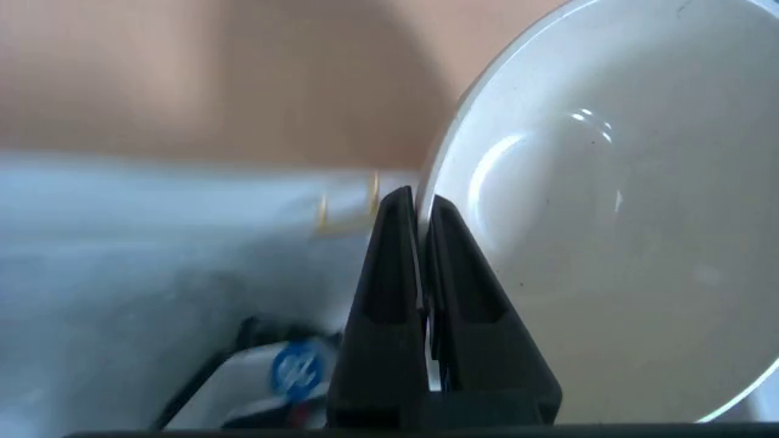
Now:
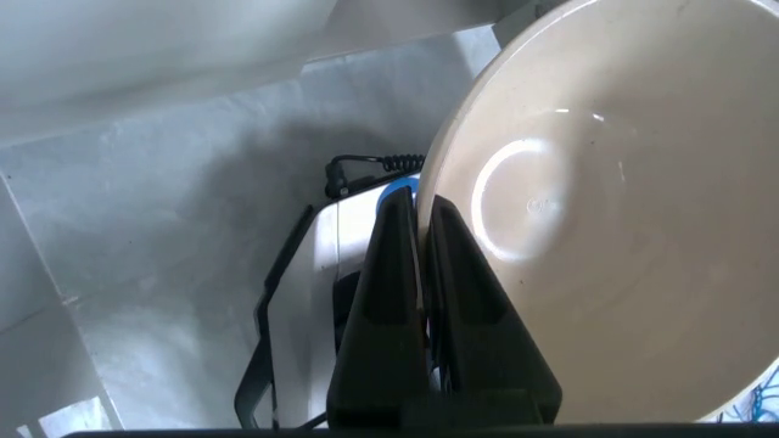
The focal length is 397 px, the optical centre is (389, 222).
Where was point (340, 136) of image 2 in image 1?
[259, 289]
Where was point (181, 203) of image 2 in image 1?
[106, 324]
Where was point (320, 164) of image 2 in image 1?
[237, 309]
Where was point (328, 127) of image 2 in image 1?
[251, 280]
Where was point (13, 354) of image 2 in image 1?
out of view
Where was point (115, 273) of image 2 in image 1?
[13, 379]
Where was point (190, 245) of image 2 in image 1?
[99, 362]
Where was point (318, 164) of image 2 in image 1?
[234, 309]
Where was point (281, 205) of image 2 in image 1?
[193, 338]
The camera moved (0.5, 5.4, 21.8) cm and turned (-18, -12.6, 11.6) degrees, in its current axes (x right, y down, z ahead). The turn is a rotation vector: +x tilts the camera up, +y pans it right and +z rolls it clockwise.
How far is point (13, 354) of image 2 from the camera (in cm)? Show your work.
Match in image 1: out of view, so can't triangulate
Estimated depth ≈ 45.7 cm
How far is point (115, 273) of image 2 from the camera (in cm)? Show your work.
Match in image 1: (13, 379)
Lens distortion: small
With the camera's turn undone = (13, 379) rotated by (18, 12.6, -11.6) degrees = (191, 283)
Disparity in x = 191 - 115 = 76 px
Pixels from centre = 191 - 389 = -198 px
Depth = (focal length · move right - pixels from centre · move ahead) / disparity = (397 · 0.5 - (-198) · 21.8) / 76 = (198.5 - (-4316.4)) / 76 = 4514.9 / 76 = 59.4 cm
